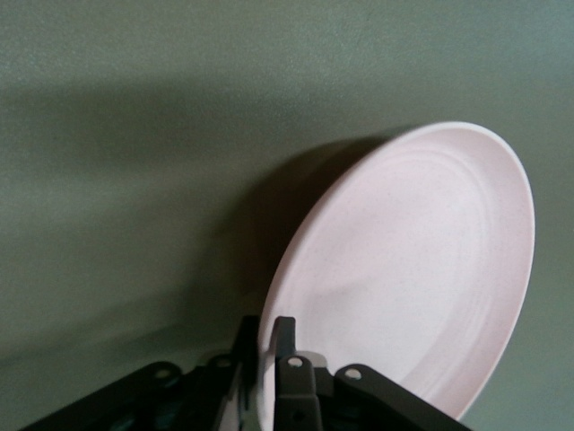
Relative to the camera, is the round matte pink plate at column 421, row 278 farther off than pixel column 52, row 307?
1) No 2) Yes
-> 2
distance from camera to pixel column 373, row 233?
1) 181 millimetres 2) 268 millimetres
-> 1
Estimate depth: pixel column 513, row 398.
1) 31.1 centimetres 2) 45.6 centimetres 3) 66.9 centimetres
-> 1
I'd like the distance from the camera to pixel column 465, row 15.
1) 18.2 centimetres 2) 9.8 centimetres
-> 1
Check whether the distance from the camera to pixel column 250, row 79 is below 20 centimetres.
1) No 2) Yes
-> 2
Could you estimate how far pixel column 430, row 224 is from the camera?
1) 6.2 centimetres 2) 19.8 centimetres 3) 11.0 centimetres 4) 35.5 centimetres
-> 2
